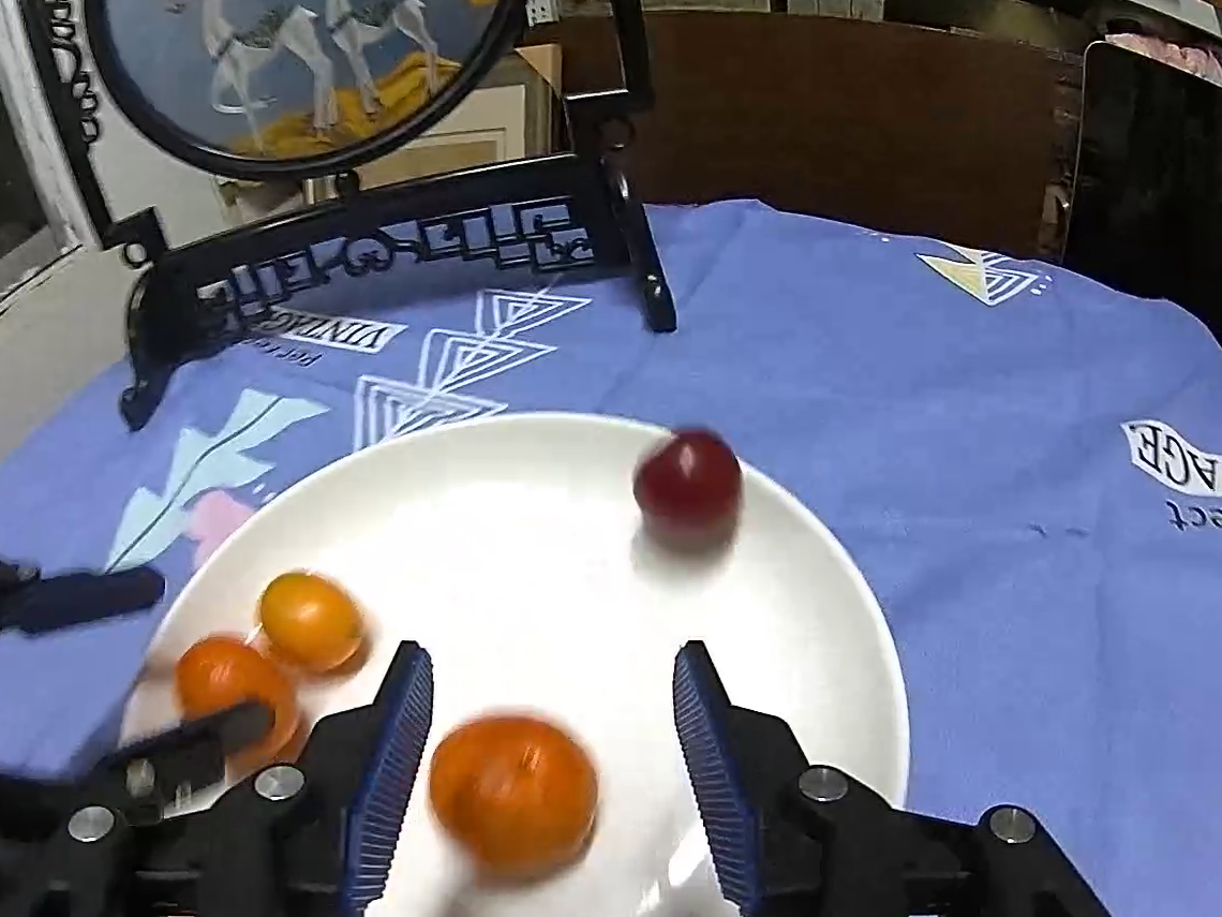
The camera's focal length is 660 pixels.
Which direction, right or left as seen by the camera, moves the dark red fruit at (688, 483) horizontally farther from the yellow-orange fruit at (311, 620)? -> right
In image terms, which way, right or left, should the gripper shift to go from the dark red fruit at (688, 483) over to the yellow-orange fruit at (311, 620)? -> left
